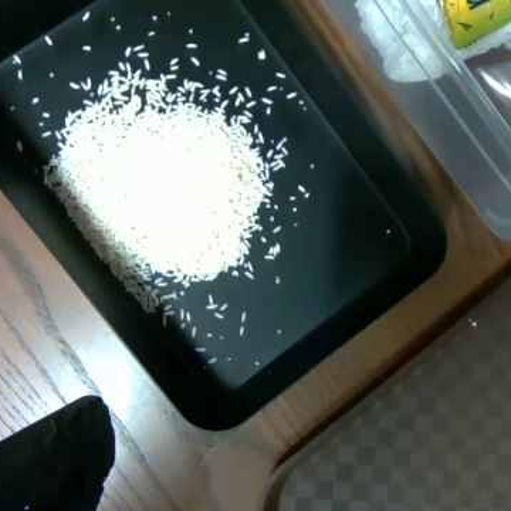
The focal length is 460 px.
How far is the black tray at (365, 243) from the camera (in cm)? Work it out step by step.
Actual span: about 20.4 cm
Edges: (53, 251), (310, 44)
Span in pixels = sqrt((310 - 53)^2 + (251 - 44)^2) = 330 px
Depth = focal length * actual span / span in pixels = 460 * 20.4 / 330 = 28.4 cm
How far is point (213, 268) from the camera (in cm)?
29.4
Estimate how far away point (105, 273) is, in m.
0.284
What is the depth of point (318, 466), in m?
0.304
